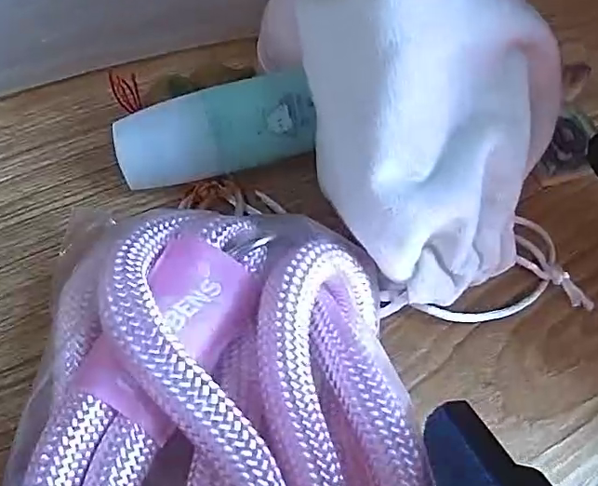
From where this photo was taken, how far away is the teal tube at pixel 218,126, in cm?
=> The teal tube at pixel 218,126 appears at a camera distance of 15.5 centimetres.
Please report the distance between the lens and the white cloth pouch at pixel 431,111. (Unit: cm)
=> The estimated depth of the white cloth pouch at pixel 431,111 from the camera is 12.1 centimetres.
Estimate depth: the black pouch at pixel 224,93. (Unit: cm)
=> The camera can't see the black pouch from here.
